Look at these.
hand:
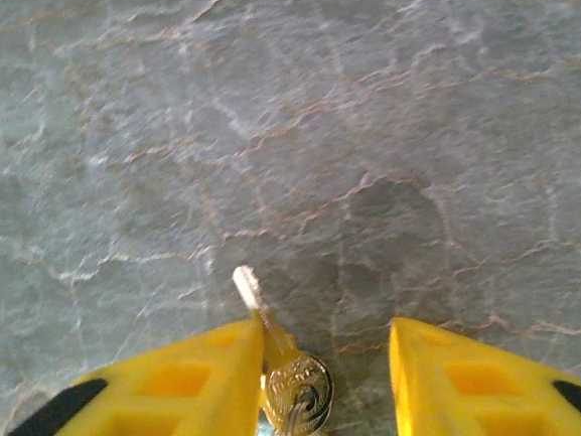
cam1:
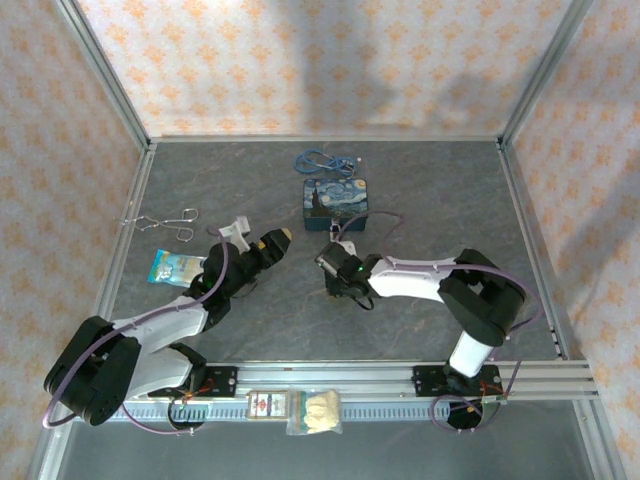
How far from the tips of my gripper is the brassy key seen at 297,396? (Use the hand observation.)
1.6 centimetres
